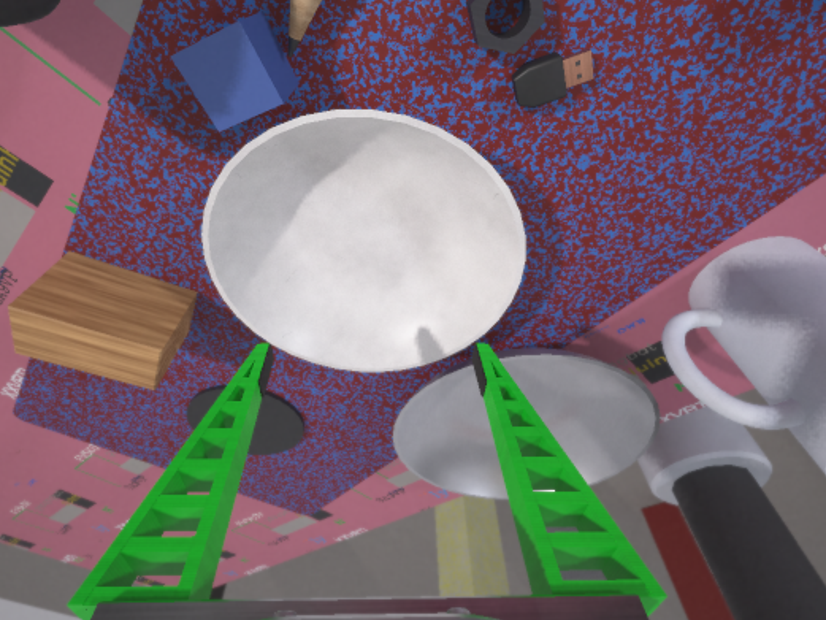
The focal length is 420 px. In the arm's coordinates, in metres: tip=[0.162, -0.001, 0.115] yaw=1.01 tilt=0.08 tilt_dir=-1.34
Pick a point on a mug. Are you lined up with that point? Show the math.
Mug: at (798, 354)
Spot straight below the gripper: (382, 234)
Gap right in the image ~ 0.188 m
Gap up in the image ~ -0.013 m
Image right, in the arm's axes = (cos(yaw), sin(yaw)) = (cos(1.01), sin(1.01)) = (0.532, 0.847)
Image up, in the arm's axes = (-sin(yaw), cos(yaw)) = (-0.847, 0.532)
Move = gap right * image right + gap up * image up = 0.188 * (0.532, 0.847) + (-0.013) * (-0.847, 0.532) = (0.111, 0.152) m
New position = tip + move = (0.162, -0.001) + (0.111, 0.152) = (0.273, 0.151) m
Length of the move = sqrt(0.111**2 + 0.152**2) = 0.188 m
Lined up (within 0.02 m)? 0.188 >= 0.02, so no
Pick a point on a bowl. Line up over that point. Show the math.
Bowl: at (363, 240)
Spot straight below the gripper: (382, 234)
Gap right in the image ~ -0.010 m
Gap up in the image ~ -0.004 m
Image right, in the arm's axes = (cos(yaw), sin(yaw)) = (cos(1.01), sin(1.01)) = (0.532, 0.847)
Image up, in the arm's axes = (-sin(yaw), cos(yaw)) = (-0.847, 0.532)
Move = gap right * image right + gap up * image up = -0.010 * (0.532, 0.847) + (-0.004) * (-0.847, 0.532) = (-0.002, -0.011) m
New position = tip + move = (0.162, -0.001) + (-0.002, -0.011) = (0.160, -0.012) m
Length of the move = sqrt((-0.002)**2 + (-0.011)**2) = 0.011 m
Lined up already (within 0.02 m)? 0.011 < 0.02, so yes
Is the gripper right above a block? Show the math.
Block: at (238, 72)
Spot straight below the gripper: (382, 234)
Gap right in the image ~ -0.056 m
Gap up in the image ~ 0.089 m
Image right, in the arm's axes = (cos(yaw), sin(yaw)) = (cos(1.01), sin(1.01)) = (0.532, 0.847)
Image up, in the arm's axes = (-sin(yaw), cos(yaw)) = (-0.847, 0.532)
Move = gap right * image right + gap up * image up = -0.056 * (0.532, 0.847) + 0.089 * (-0.847, 0.532) = (-0.105, 0.000) m
New position = tip + move = (0.162, -0.001) + (-0.105, 0.000) = (0.057, -0.001) m
Length of the move = sqrt((-0.105)**2 + 0.000**2) = 0.105 m
Lined up (within 0.02 m)? 0.105 >= 0.02, so no
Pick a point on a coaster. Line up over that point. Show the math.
Coaster: at (271, 422)
Spot straight below the gripper: (382, 234)
Gap right in the image ~ -0.088 m
Gap up in the image ~ -0.190 m
Image right, in the arm's axes = (cos(yaw), sin(yaw)) = (cos(1.01), sin(1.01)) = (0.532, 0.847)
Image up, in the arm's axes = (-sin(yaw), cos(yaw)) = (-0.847, 0.532)
Move = gap right * image right + gap up * image up = -0.088 * (0.532, 0.847) + (-0.190) * (-0.847, 0.532) = (0.114, -0.176) m
New position = tip + move = (0.162, -0.001) + (0.114, -0.176) = (0.276, -0.177) m
Length of the move = sqrt(0.114**2 + (-0.176)**2) = 0.210 m
Lined up already (within 0.02 m)? 0.210 >= 0.02, so no
